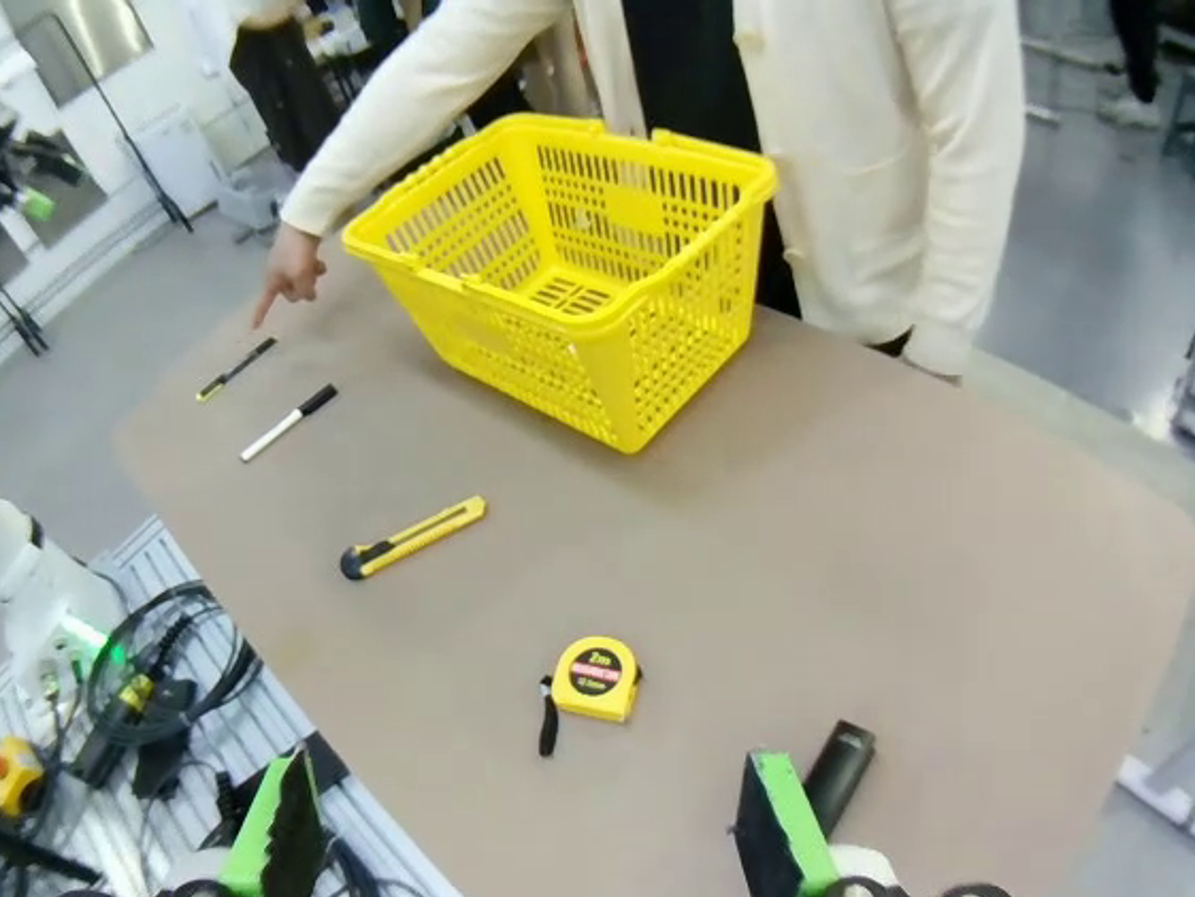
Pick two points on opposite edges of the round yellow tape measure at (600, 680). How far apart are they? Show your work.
Physical span ≈ 7.4 cm
Edge pixels: (546, 705), (637, 664)
Span in pixels = √((637 − 546)² + (705 − 664)²) = 100 px
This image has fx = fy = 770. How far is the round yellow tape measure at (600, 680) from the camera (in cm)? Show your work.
Depth = focal length × physical span / span in pixels = 770 × 7.4 / 100 = 57.0 cm
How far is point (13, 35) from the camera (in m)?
2.91
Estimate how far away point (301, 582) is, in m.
0.71
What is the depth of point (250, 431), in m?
0.88
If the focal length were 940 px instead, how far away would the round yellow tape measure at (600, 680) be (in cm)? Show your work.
Depth = focal length × physical span / span in pixels = 940 × 7.4 / 100 = 69.6 cm
